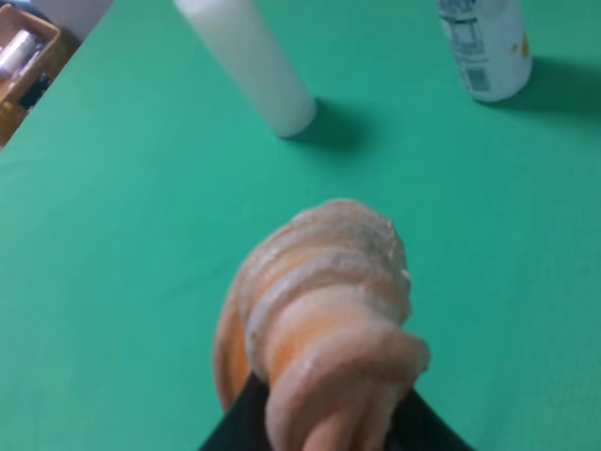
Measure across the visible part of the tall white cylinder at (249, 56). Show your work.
True span ~ 4.7 cm
Opposite edges: (229, 72), (274, 38)
Span in the image = sqrt((274 - 229)**2 + (72 - 38)**2) = 56 px
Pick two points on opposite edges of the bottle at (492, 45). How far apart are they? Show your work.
True span ~ 5.2 cm
Opposite edges: (454, 53), (527, 39)
Span in the image = sqrt((527 - 454)**2 + (53 - 39)**2) = 74 px
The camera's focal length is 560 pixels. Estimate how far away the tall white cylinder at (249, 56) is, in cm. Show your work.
Depth = focal length * true span / span in the image = 560 * 4.7 / 56 = 47.0 cm
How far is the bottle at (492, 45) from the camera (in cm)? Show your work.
Depth = focal length * true span / span in the image = 560 * 5.2 / 74 = 39.4 cm
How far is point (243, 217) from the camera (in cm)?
50.4
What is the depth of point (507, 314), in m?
0.348
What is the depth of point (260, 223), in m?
0.490
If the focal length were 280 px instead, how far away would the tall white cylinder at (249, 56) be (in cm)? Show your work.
Depth = focal length * true span / span in the image = 280 * 4.7 / 56 = 23.5 cm
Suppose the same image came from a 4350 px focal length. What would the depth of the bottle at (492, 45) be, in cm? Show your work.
Depth = focal length * true span / span in the image = 4350 * 5.2 / 74 = 305.7 cm
